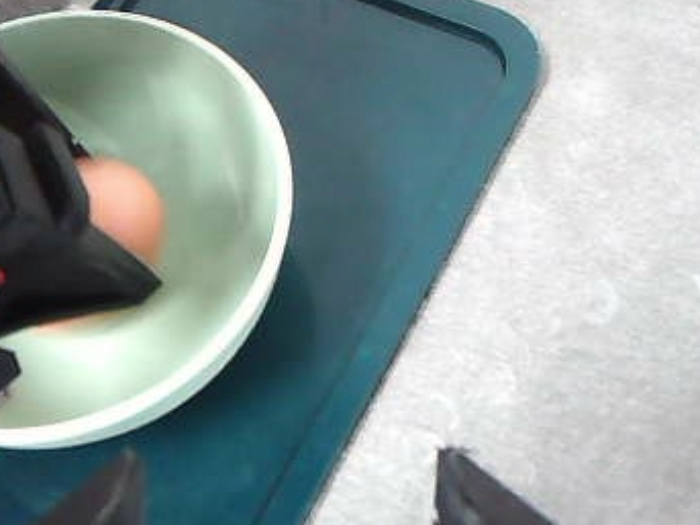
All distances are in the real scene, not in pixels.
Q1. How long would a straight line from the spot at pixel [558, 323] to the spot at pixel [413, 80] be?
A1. A straight line from the spot at pixel [558, 323] to the spot at pixel [413, 80] would be 0.100 metres long.

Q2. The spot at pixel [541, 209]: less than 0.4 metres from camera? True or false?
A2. True

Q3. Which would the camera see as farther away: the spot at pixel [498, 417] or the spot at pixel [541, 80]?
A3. Of the spot at pixel [498, 417] and the spot at pixel [541, 80], the more remote from the camera is the spot at pixel [541, 80].

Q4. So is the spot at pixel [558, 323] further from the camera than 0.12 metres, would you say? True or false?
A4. True

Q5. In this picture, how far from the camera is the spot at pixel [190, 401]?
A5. The picture puts the spot at pixel [190, 401] at a depth of 0.280 metres.

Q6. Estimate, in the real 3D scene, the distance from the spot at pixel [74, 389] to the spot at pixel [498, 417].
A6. The actual distance between the spot at pixel [74, 389] and the spot at pixel [498, 417] is close to 0.125 metres.

